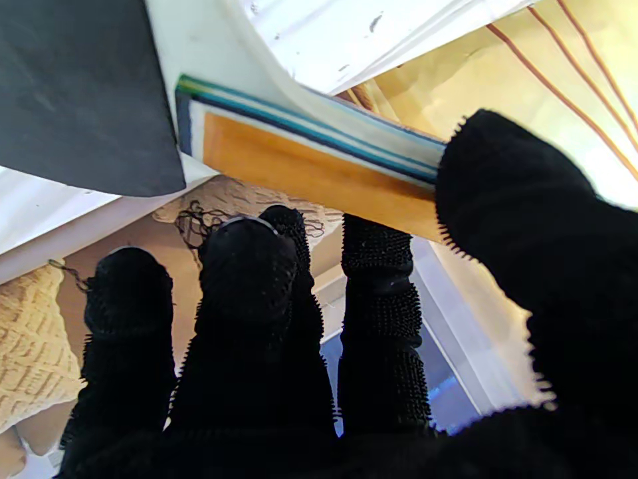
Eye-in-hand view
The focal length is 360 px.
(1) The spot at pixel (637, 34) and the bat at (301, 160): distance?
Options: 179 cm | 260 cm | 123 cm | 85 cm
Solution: 85 cm
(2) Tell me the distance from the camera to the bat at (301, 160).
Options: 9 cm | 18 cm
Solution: 9 cm
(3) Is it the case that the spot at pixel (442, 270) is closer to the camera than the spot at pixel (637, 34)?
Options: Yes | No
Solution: Yes
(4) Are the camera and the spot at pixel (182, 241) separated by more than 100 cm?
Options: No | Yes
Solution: No
